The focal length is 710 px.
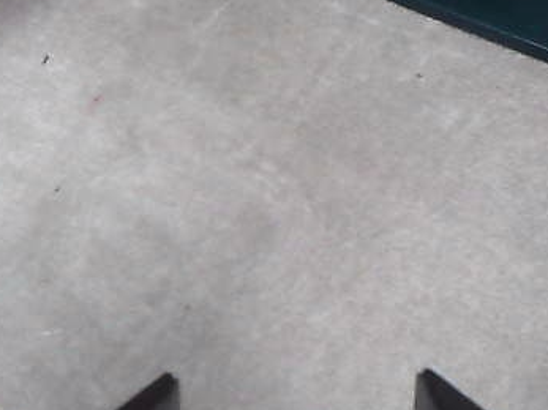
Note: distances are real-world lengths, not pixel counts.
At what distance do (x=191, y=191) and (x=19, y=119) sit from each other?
4.41 inches

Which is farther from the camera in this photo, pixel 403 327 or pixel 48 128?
pixel 48 128

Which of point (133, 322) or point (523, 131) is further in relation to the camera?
point (133, 322)

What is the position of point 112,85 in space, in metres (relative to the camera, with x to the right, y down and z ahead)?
(-0.081, -0.060, 0.365)

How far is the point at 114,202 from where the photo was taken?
0.339 metres

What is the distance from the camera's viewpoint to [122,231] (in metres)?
0.332

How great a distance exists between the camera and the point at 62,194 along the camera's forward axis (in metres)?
0.350

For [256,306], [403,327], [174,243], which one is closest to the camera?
[403,327]

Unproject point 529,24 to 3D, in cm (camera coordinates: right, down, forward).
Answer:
(10.9, -7.7, 30.4)

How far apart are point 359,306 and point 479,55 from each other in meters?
0.122

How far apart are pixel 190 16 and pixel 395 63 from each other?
111 millimetres

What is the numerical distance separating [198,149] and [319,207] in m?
0.068

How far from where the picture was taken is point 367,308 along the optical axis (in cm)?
28.6

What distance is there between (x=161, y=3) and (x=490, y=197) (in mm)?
198

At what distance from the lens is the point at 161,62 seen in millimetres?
360

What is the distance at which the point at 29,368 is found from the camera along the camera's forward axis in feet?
1.058

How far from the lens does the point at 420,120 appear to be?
30.7cm

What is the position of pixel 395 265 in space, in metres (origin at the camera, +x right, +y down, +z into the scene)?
(0.050, 0.025, 0.288)

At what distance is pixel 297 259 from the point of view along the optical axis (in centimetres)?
30.1

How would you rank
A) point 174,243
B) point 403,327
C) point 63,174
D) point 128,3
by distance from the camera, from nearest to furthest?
point 403,327
point 174,243
point 63,174
point 128,3

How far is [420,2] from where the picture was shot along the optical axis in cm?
32.3

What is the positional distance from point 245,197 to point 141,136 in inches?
2.61

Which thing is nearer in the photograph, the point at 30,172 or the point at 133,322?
the point at 133,322
